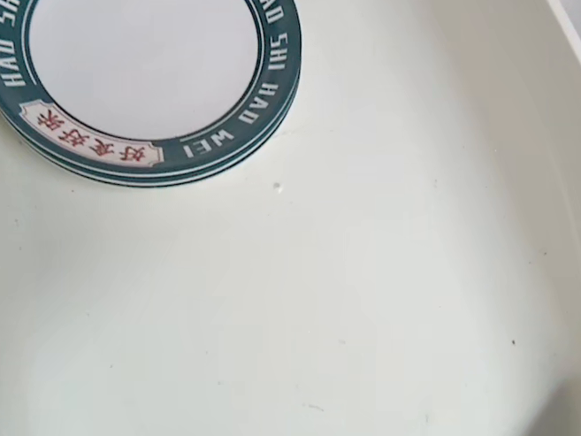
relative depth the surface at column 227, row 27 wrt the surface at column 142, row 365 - 66 millimeters.
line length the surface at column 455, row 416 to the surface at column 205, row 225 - 167 millimeters.
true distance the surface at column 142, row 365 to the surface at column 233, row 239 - 78 millimeters.
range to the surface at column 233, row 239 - 337 millimeters.
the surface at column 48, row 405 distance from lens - 289 millimeters.
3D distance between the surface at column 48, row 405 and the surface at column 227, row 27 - 222 millimeters.
